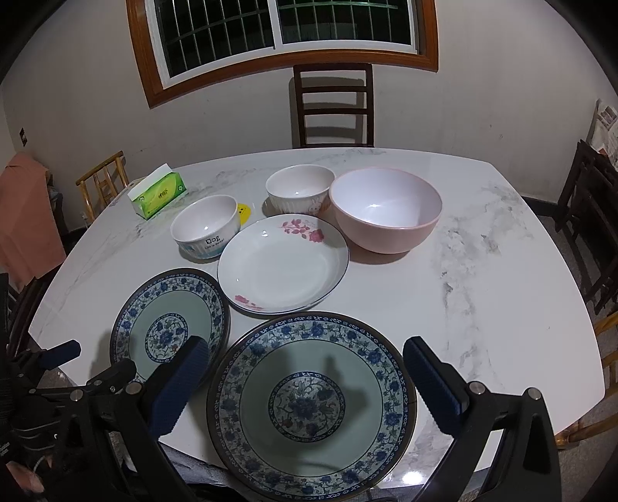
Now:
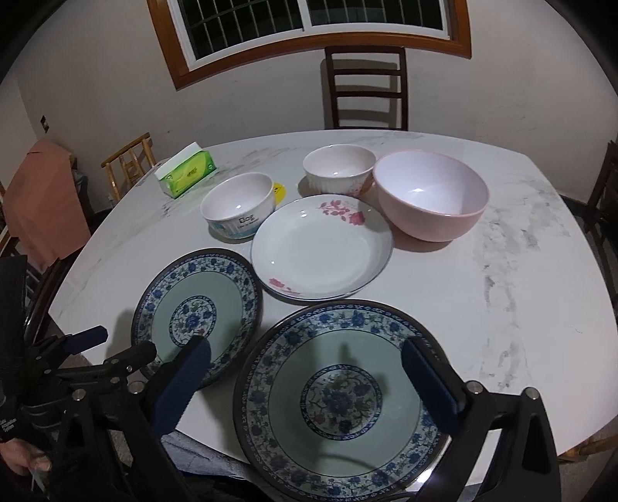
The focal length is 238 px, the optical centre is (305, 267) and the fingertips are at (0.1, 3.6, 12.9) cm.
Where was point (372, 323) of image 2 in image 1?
[331, 333]
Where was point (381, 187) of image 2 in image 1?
[336, 206]
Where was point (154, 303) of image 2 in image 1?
[130, 321]
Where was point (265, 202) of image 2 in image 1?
[230, 223]
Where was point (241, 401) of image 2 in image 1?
[214, 409]
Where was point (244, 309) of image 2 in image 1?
[213, 324]
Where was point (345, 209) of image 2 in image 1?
[305, 227]
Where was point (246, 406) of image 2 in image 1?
[218, 413]
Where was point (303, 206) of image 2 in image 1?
[265, 226]
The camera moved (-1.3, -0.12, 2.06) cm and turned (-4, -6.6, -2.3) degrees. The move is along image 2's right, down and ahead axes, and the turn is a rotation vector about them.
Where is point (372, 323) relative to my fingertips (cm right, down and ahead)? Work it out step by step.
Match in image 1: (331, 333)
Lens distortion: too large to triangulate
Depth by eye ≈ 22.0 cm
Right of the camera ≈ 6.5 cm
Down from the camera ≈ 5.5 cm
From the fingertips = (right, down, depth) − fingertips = (6.5, 5.5, 22.0) − (0.1, 3.6, 12.9) = (6.4, 1.9, 9.1) cm
Would closing now pinch that exact spot? no
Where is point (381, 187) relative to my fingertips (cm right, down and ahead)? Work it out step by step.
Match in image 1: (336, 206)
Lens distortion: too large to triangulate
Depth by eye ≈ 23.7 cm
Right of the camera ≈ 8.2 cm
Down from the camera ≈ -8.6 cm
From the fingertips = (right, down, depth) − fingertips = (8.2, -8.6, 23.7) − (0.1, 3.6, 12.9) = (8.1, -12.2, 10.8) cm
Would closing now pinch that exact spot? no
